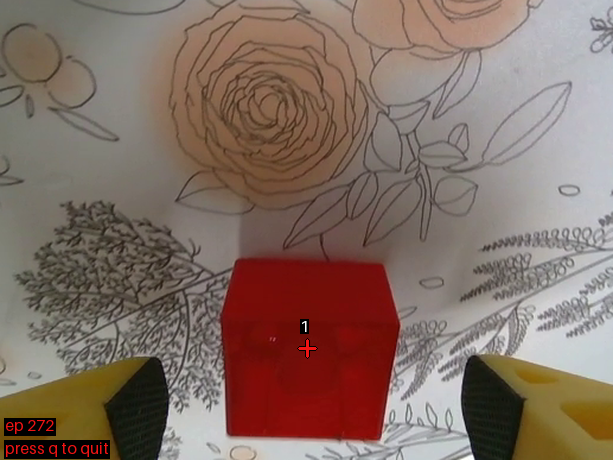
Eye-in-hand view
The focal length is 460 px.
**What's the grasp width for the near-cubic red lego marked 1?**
Around 3.1 centimetres

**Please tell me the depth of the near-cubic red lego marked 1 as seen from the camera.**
Around 8.4 centimetres

